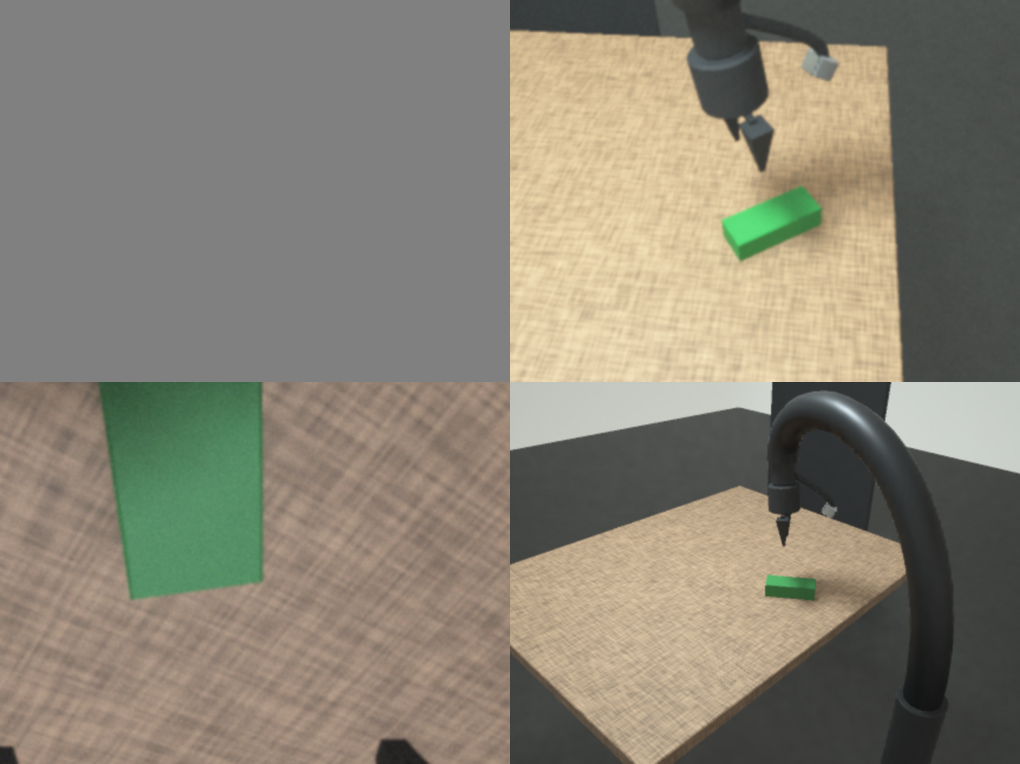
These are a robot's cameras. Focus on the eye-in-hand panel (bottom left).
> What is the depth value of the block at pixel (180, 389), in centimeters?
16.9 cm.
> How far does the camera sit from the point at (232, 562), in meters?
0.207 m.
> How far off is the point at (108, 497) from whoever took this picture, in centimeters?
22.0 cm.
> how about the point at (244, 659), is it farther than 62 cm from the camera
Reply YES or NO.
NO.
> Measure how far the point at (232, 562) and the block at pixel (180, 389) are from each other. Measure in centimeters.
6.4 cm.
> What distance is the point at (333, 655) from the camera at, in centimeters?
29.2 cm.
